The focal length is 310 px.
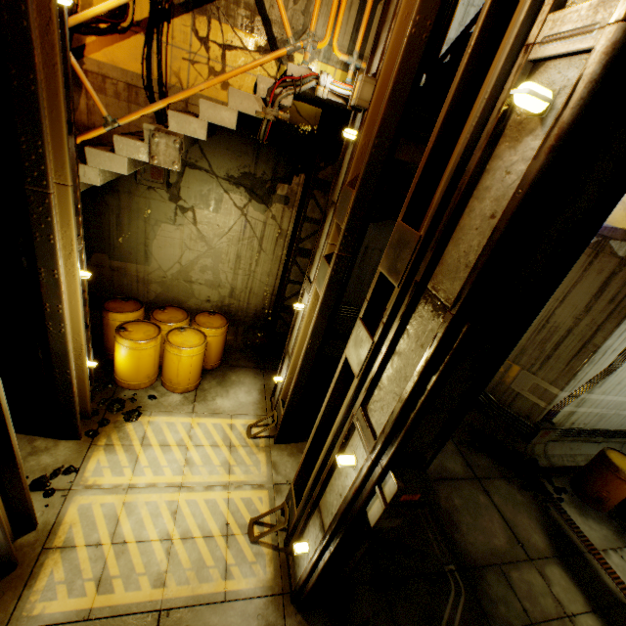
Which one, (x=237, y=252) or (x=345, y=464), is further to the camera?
(x=237, y=252)

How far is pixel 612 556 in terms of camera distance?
6055 mm

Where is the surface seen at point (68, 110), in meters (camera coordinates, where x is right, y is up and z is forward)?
(-2.98, 2.48, 3.82)

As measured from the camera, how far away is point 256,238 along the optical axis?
7.29 m

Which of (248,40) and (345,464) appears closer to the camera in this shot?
(345,464)

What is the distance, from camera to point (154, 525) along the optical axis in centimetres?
444

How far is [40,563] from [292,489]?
3.15m

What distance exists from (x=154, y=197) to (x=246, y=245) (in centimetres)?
211

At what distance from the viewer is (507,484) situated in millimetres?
6863

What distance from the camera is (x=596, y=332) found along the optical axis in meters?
6.26

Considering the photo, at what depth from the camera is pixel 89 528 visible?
421 cm

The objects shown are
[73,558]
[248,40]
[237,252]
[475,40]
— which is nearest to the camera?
[475,40]

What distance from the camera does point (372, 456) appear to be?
273 cm

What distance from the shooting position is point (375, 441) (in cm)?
272

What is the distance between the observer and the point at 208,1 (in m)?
5.11

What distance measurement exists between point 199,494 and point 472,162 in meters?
5.61

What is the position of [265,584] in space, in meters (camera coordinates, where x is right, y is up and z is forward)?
(-0.64, -3.66, 4.22)

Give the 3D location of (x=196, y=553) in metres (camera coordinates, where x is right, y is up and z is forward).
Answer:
(-1.61, -3.30, 4.30)

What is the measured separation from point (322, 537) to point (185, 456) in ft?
9.95

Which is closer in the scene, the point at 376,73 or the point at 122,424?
the point at 376,73

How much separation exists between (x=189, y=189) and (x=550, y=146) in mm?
6429

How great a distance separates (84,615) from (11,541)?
1.18 metres

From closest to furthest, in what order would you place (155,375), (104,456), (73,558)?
(73,558), (104,456), (155,375)
